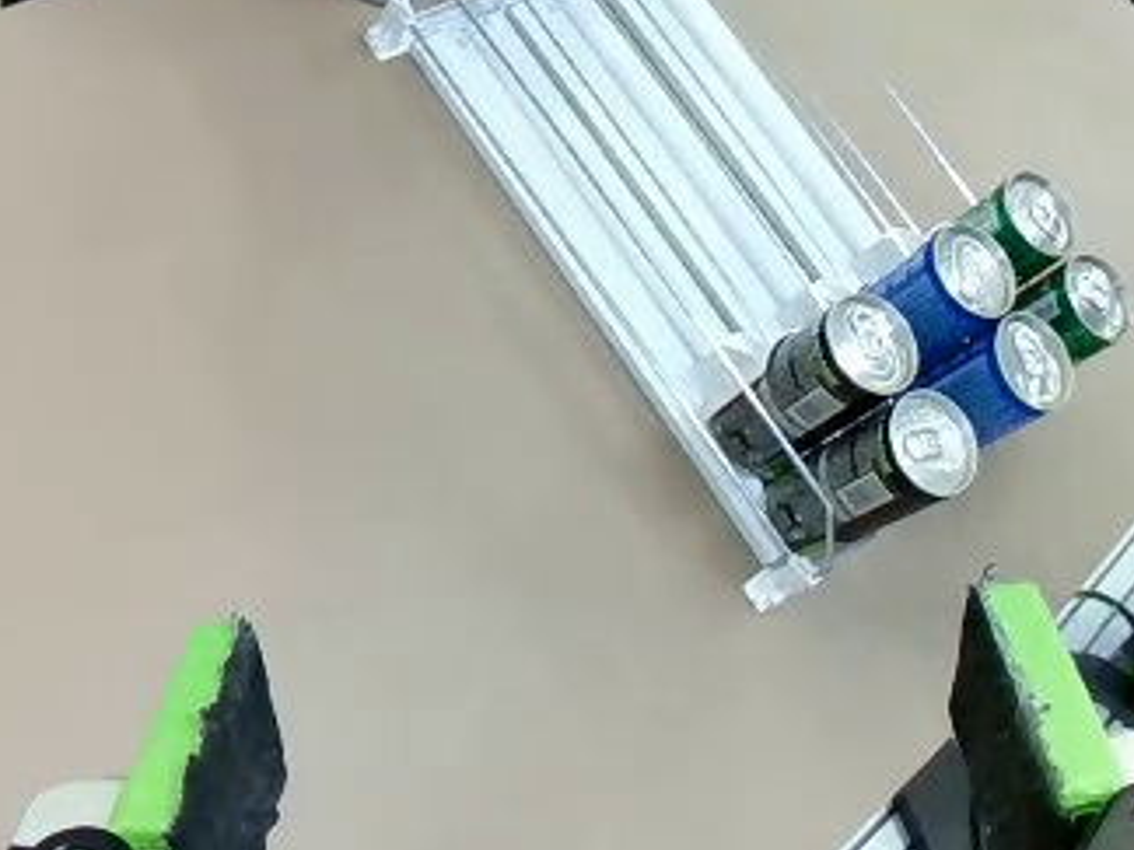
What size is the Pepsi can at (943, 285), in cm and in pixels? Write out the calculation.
Physical size ≈ 5.4 cm
Edges: (918, 250), (982, 338)
Apparent size = √((982 - 918)² + (338 - 250)²) = 109 px
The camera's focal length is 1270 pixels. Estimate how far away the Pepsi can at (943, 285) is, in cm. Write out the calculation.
Distance = focal length × physical size / apparent size = 1270 × 5.4 / 109 = 62.9 cm
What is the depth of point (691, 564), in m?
0.631
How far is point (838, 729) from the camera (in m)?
0.622
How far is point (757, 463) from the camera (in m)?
0.652
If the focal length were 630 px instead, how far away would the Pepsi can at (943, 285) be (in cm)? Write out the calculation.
Distance = focal length × physical size / apparent size = 630 × 5.4 / 109 = 31.2 cm
